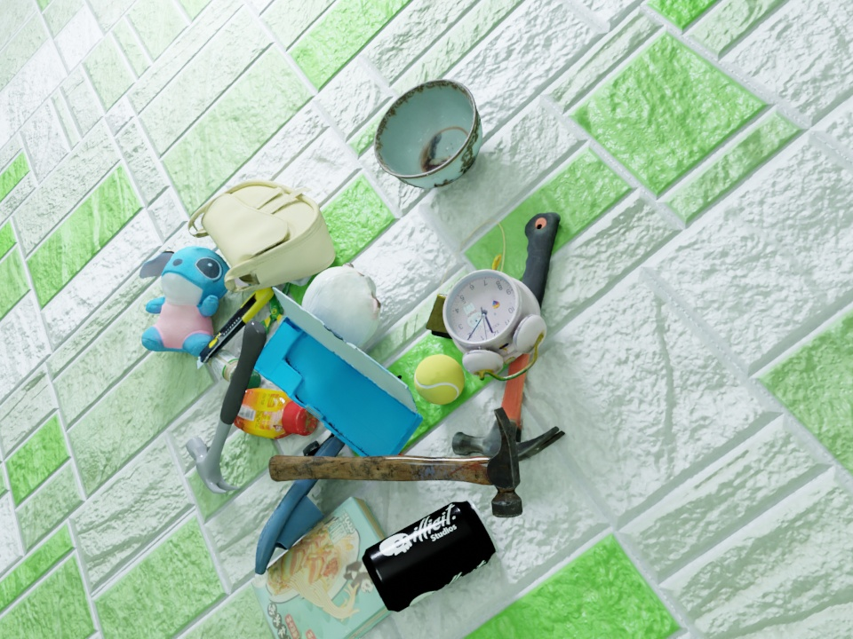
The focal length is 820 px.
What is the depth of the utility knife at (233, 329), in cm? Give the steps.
Edges: (197, 361), (271, 288)
Physical span across the view ≈ 16.5 cm
Span in pixels = √((271 − 197)² + (361 − 288)²) = 104 px
Distance = focal length × physical span ÷ span in pixels = 820 × 16.5 ÷ 104 = 130.1 cm
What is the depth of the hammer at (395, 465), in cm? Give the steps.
Edges: (271, 478), (518, 462)
Physical span across the view ≈ 29.9 cm
Span in pixels = √((518 − 271)² + (478 − 462)²) = 248 px
Distance = focal length × physical span ÷ span in pixels = 820 × 29.9 ÷ 248 = 98.9 cm
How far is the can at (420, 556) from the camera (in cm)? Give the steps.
Edges: (373, 584), (483, 524)
Physical span across the view ≈ 14.8 cm
Span in pixels = √((483 − 373)² + (584 − 524)²) = 125 px
Distance = focal length × physical span ÷ span in pixels = 820 × 14.8 ÷ 125 = 97.1 cm
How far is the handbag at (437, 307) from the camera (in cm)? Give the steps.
Edges: (505, 234), (430, 332)
Physical span across the view ≈ 16.8 cm
Span in pixels = √((505 − 430)² + (332 − 234)²) = 123 px
Distance = focal length × physical span ÷ span in pixels = 820 × 16.8 ÷ 123 = 112.0 cm
